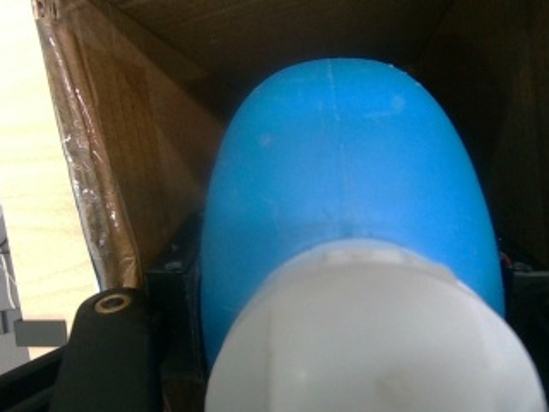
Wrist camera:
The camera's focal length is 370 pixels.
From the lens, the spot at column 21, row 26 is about 28 centimetres away.
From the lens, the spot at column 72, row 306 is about 29 centimetres away.
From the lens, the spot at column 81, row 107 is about 7 centimetres away.
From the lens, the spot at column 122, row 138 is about 9 centimetres away.
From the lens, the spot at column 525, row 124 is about 9 centimetres away.
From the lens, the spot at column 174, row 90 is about 11 centimetres away.
